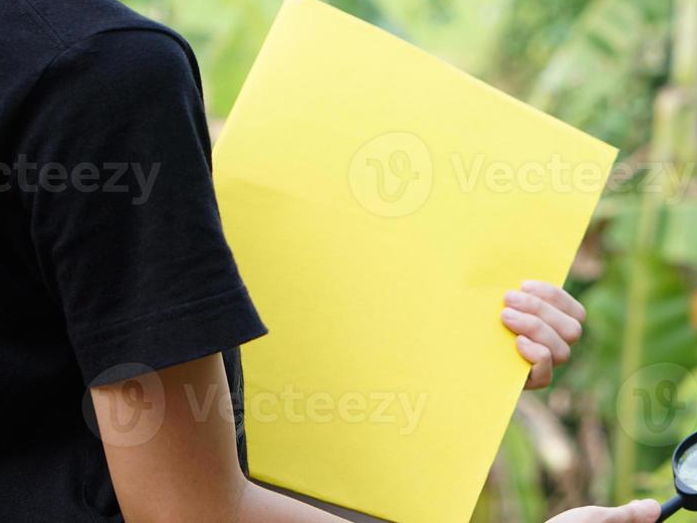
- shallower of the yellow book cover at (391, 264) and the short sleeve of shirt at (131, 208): The short sleeve of shirt.
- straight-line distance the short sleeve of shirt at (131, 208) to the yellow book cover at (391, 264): 0.214m.
